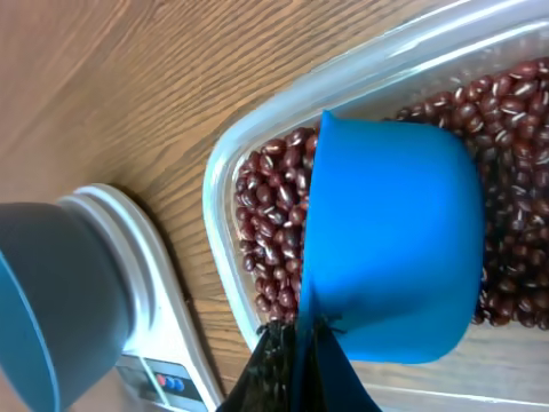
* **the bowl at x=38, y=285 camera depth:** 9 inches
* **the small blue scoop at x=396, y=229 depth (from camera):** 4 inches
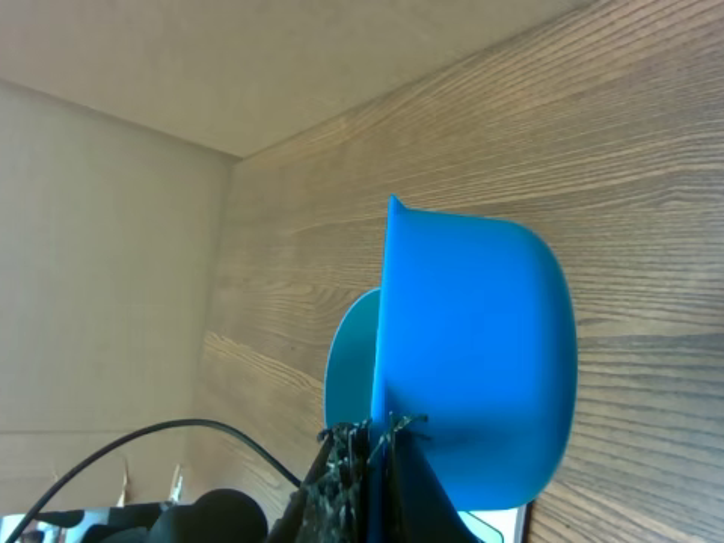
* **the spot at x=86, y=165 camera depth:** 38 inches
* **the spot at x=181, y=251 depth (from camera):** 43 inches
